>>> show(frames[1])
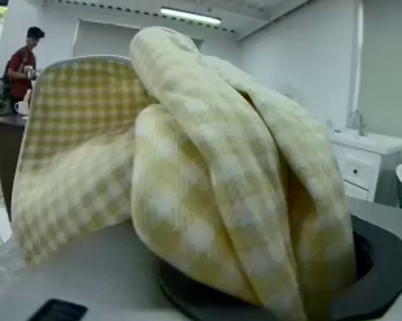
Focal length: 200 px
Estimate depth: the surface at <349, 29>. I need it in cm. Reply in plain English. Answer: The camera sees the surface at <349, 29> at a depth of 146 centimeters.
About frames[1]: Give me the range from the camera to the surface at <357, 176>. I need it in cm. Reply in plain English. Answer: The depth at the surface at <357, 176> is 130 centimeters.
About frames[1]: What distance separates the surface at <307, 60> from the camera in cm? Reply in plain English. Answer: In camera coordinates, the surface at <307, 60> has a depth of 228 centimeters.
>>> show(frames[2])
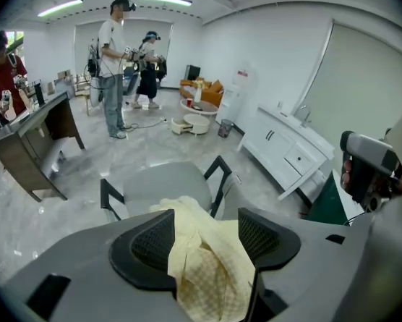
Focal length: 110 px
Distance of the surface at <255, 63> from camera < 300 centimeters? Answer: yes
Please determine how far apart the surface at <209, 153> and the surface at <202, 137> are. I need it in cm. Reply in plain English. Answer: The straight-line distance between the surface at <209, 153> and the surface at <202, 137> is 38 centimeters.
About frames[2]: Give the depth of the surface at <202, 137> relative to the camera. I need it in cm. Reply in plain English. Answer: From the lens, the surface at <202, 137> is about 175 centimeters away.
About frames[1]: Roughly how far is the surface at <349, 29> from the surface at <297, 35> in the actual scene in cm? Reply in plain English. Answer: The actual distance between the surface at <349, 29> and the surface at <297, 35> is close to 110 centimeters.
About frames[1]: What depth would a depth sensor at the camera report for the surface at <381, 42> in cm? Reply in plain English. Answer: The surface at <381, 42> appears at a camera distance of 121 centimeters.
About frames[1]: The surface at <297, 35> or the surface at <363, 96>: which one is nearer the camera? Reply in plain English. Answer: Between the surface at <297, 35> and the surface at <363, 96>, the one that comes first in depth is the surface at <363, 96>.
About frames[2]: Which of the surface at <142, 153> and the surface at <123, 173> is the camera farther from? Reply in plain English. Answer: When the surface at <142, 153> and the surface at <123, 173> are compared by camera distance, the farther is the surface at <142, 153>.
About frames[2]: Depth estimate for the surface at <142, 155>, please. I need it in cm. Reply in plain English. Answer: The surface at <142, 155> is at a depth of 121 centimeters.
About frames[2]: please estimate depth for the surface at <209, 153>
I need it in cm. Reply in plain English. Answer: In camera coordinates, the surface at <209, 153> has a depth of 151 centimeters.
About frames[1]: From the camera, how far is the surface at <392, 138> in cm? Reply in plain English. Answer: The estimated depth of the surface at <392, 138> from the camera is 131 centimeters.
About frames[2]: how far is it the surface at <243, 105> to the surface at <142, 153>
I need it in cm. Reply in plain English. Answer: The distance separating the surface at <243, 105> and the surface at <142, 153> is roughly 200 centimeters.
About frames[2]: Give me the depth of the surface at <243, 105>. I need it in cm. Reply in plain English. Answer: Along the camera's viewing axis, the surface at <243, 105> is 195 centimeters out.
